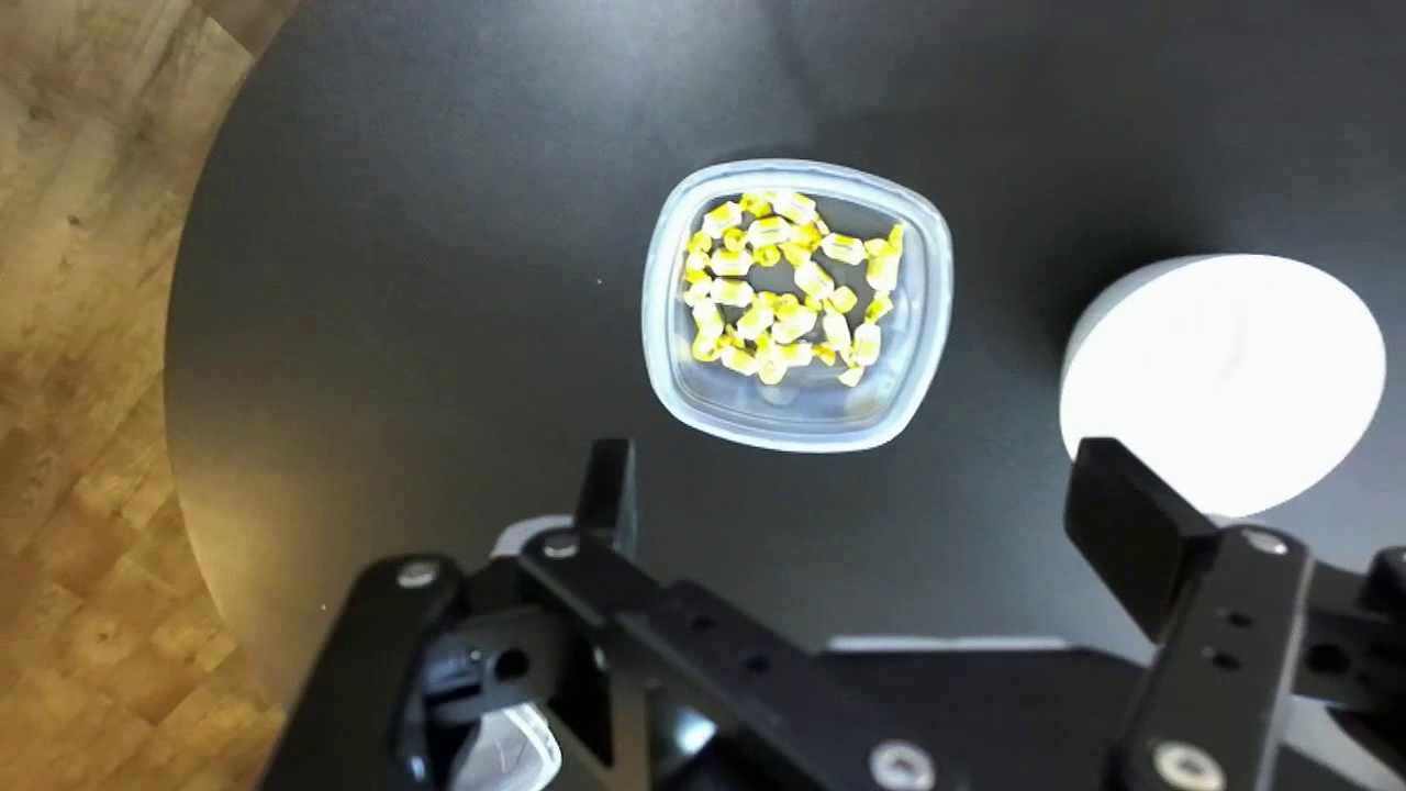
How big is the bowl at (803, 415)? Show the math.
Actual span ≈ 19.5 cm
Edges: (643, 286), (948, 325)
Apparent span = √((948 - 643)² + (325 - 286)²) = 307 px
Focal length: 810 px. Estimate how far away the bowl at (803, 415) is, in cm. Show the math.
Distance = focal length · actual span / apparent span = 810 · 19.5 / 307 = 51.4 cm
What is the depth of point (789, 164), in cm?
47.8
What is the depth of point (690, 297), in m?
0.522
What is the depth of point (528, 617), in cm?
11.2
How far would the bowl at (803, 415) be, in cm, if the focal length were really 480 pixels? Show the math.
Distance = focal length · actual span / apparent span = 480 · 19.5 / 307 = 30.5 cm
